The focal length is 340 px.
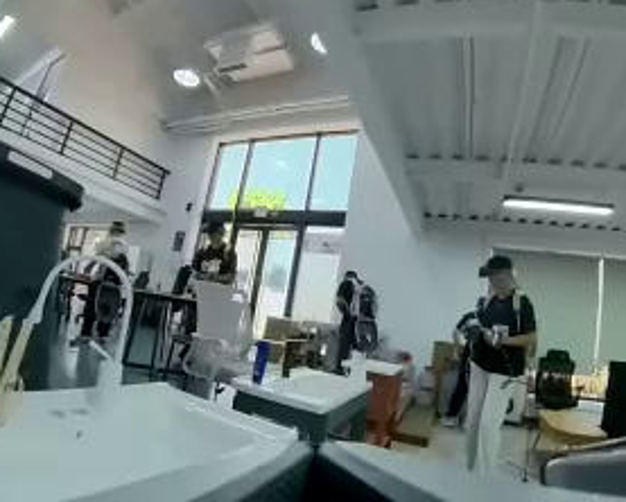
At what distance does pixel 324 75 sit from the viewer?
5.775m

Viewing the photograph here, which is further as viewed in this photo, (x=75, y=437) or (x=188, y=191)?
(x=188, y=191)

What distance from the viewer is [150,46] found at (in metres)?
5.659

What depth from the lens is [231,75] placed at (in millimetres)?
6266

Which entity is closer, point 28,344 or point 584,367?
point 28,344

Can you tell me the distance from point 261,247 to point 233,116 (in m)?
2.681

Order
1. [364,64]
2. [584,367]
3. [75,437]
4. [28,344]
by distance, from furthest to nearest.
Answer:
[584,367], [364,64], [28,344], [75,437]

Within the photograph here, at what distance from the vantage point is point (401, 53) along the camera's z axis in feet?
6.931

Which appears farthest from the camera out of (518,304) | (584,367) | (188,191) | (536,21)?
(188,191)

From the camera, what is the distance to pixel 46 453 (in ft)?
1.484

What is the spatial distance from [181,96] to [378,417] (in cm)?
735.4

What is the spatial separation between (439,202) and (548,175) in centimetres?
175.0

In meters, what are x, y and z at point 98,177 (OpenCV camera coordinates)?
(-3.947, -1.405, 5.607)

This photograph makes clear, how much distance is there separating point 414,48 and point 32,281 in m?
2.390

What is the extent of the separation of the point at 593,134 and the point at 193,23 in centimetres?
604.6

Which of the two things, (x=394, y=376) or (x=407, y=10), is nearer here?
(x=407, y=10)

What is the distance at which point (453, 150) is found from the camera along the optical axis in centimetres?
325.4

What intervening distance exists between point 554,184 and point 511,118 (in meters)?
1.188

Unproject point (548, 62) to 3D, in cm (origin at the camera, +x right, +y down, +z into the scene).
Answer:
(150.7, -124.5, 179.5)

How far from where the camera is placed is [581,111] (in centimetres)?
213.7

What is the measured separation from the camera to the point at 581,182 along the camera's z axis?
288.4 cm

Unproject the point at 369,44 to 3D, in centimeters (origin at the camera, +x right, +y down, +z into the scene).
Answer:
(35.4, -131.5, 196.9)

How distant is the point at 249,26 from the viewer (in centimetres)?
502.0
